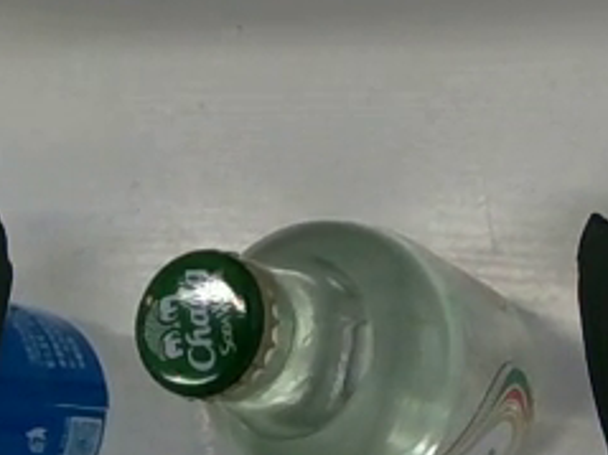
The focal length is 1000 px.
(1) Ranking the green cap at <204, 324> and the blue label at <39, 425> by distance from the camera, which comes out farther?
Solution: The blue label is the farther one.
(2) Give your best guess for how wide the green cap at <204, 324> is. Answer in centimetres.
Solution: 2.5 centimetres, roughly.
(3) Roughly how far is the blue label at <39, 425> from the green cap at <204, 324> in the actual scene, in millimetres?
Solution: My estimate is 86 millimetres.
